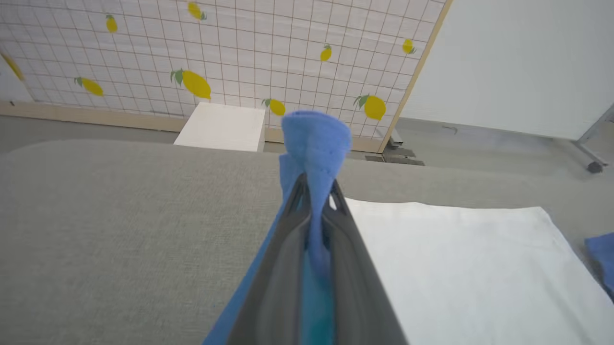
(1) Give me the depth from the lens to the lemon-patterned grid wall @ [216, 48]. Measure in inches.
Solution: 26.5 inches
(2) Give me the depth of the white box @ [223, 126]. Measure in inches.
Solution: 28.5 inches
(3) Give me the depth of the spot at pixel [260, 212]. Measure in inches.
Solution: 10.5 inches
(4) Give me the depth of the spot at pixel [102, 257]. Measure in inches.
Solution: 8.2 inches
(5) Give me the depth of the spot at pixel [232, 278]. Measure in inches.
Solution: 8.2 inches
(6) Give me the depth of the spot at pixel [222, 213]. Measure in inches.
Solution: 10.1 inches
